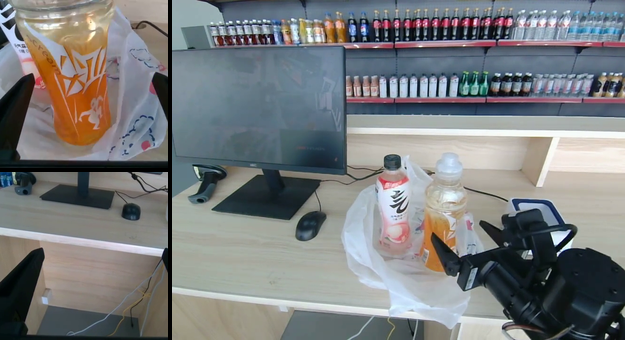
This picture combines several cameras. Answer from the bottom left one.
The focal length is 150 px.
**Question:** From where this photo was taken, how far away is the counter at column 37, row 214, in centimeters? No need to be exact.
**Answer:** 39

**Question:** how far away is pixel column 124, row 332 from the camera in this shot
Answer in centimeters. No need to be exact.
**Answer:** 106

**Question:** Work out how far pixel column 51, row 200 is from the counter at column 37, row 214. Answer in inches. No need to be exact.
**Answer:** 4

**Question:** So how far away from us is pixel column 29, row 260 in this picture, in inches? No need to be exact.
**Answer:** 4

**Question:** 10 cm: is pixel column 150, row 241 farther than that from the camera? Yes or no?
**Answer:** Yes.

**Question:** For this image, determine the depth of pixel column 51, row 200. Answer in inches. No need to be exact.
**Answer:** 19

